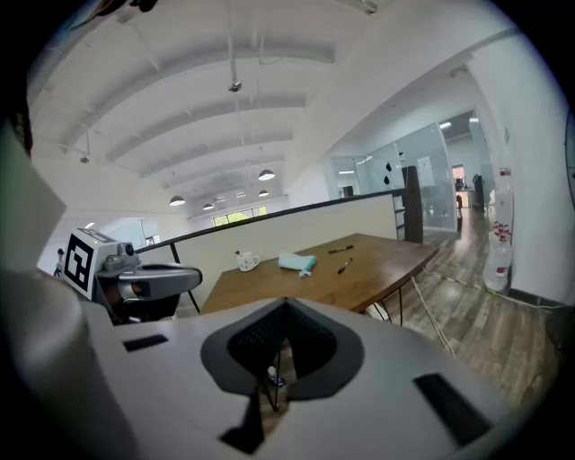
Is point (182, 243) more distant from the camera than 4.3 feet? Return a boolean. false
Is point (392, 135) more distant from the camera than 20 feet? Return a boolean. false
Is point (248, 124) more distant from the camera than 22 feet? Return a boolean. false
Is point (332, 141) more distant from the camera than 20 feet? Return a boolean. false
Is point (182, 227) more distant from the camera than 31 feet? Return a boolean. false
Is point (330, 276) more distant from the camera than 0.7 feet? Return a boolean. true
